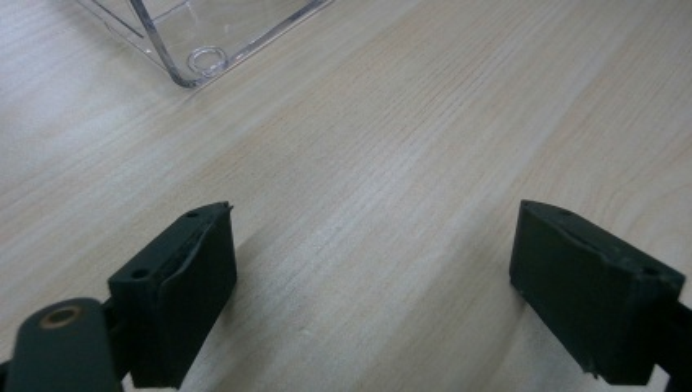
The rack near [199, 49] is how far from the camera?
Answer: Its depth is about 0.15 m.
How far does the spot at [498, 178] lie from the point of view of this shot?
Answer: Depth: 0.12 m.
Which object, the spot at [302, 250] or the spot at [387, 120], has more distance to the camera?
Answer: It's the spot at [387, 120].
